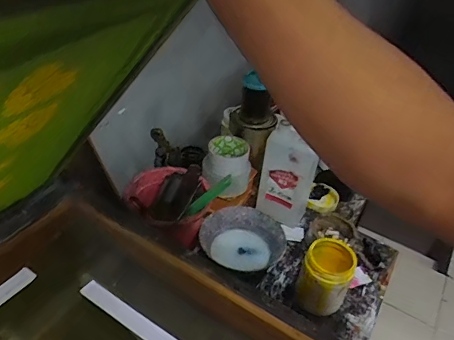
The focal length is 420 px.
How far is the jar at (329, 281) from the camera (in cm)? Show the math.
Opposite edges: (341, 239), (315, 315)
Real span: about 13.7 cm
Apparent span = sqrt((341 - 315)^2 + (315 - 239)^2) = 80 px
Distance = focal length * real span / apparent span = 420 * 13.7 / 80 = 71.9 cm
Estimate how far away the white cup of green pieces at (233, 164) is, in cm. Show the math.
Opposite edges: (227, 135), (227, 198)
Real span: about 13.1 cm
Apparent span = 198 - 135 = 63 px
Distance = focal length * real span / apparent span = 420 * 13.1 / 63 = 87.3 cm
